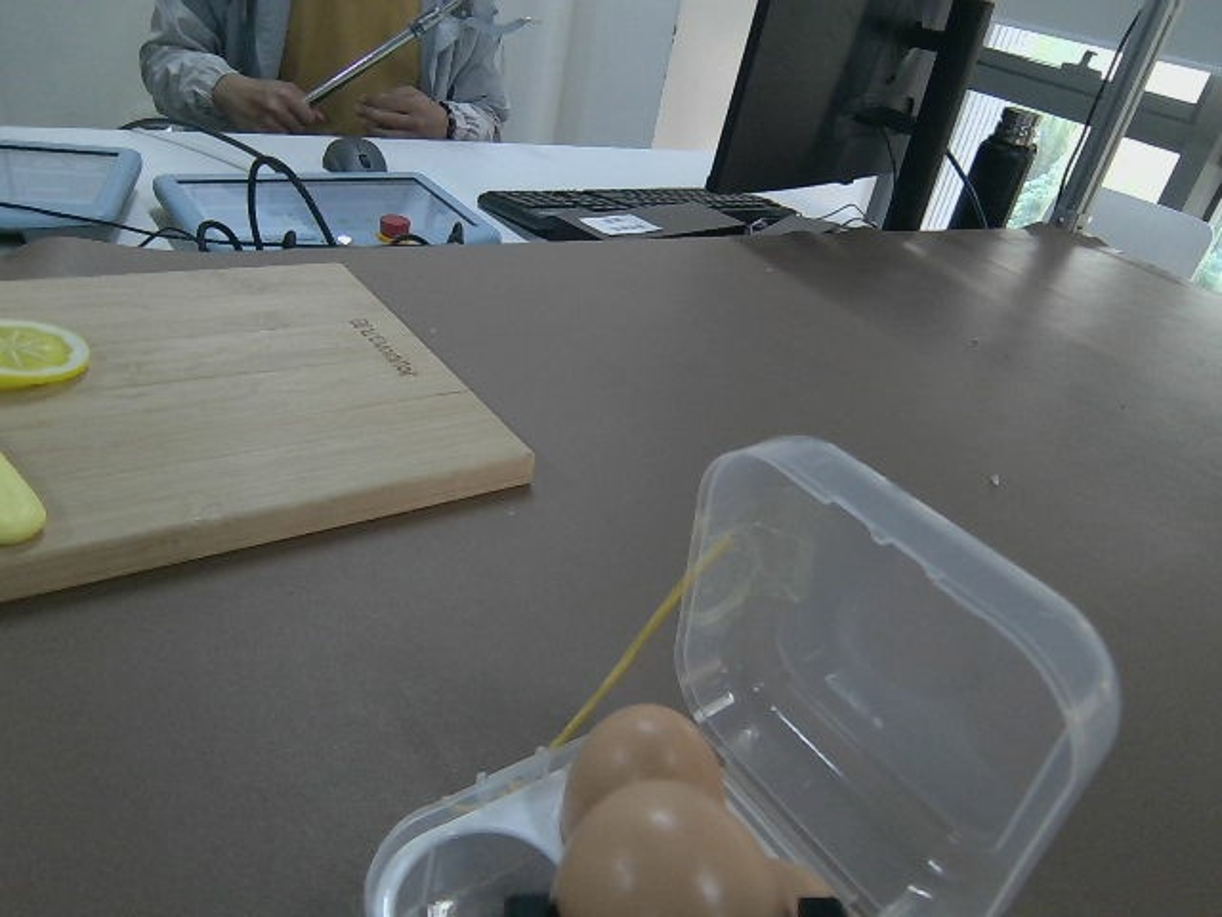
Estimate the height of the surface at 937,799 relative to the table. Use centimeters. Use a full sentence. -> Measured up from the table, the surface at 937,799 is at 1.6 centimeters.
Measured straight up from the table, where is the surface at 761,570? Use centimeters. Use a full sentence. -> Measured up from the table, the surface at 761,570 is at 6.7 centimeters.
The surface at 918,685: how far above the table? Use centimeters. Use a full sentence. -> Relative to the table, the height of the surface at 918,685 is 5.0 centimeters.
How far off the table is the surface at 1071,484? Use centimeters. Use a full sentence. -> Relative to the table, the height of the surface at 1071,484 is 0.0 centimeters.
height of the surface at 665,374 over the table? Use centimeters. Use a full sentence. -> Relative to the table, the height of the surface at 665,374 is 0.0 centimeters.
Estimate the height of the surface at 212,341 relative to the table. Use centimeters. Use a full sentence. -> Measured up from the table, the surface at 212,341 is at 1.6 centimeters.
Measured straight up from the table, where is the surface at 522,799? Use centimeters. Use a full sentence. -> Measured up from the table, the surface at 522,799 is at 3.4 centimeters.
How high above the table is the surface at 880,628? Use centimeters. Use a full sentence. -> Measured up from the table, the surface at 880,628 is at 6.3 centimeters.
